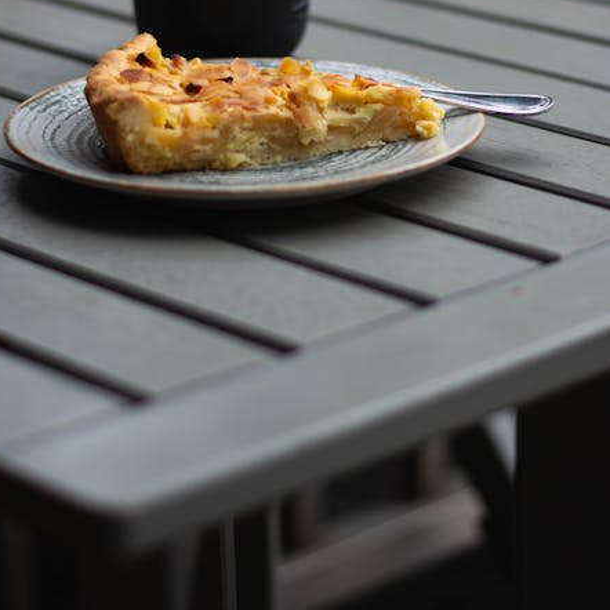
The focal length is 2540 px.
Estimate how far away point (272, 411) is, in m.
0.899
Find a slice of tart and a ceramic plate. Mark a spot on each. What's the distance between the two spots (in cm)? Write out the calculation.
Slice of tart: pixel (240, 112), depth ≈ 106.6 cm
Ceramic plate: pixel (269, 185), depth ≈ 105.0 cm
Difference in the image plane ≈ 3.2 cm
Depth difference = 106.6 - 105.0 = 1.6 cm
Total distance = √(difference in the image plane² + depth difference²) = √(3.2² + 1.6²) = 3.6 cm
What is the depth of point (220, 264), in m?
1.027
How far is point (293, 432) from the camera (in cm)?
88.5
